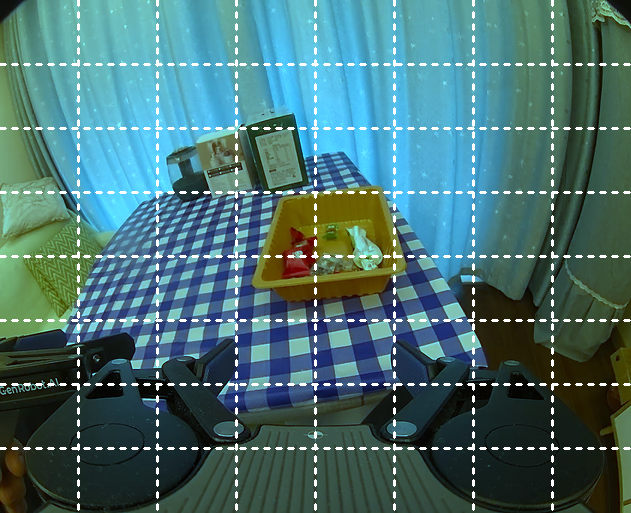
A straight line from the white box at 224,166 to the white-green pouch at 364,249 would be 21.1 inches long.
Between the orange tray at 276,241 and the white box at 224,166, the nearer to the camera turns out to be the orange tray.
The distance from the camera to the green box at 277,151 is 28.0 inches.
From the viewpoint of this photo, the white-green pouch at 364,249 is 19.2 inches away.
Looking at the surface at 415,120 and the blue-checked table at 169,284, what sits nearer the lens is the blue-checked table at 169,284.
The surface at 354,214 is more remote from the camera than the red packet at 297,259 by 4.9 inches.
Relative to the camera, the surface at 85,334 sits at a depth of 18.8 inches.
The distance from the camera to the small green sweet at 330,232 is 22.4 inches.
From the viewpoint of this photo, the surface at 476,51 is 26.1 inches away.
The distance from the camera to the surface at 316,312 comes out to 17.3 inches.
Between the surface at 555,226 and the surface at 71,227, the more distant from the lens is the surface at 71,227.
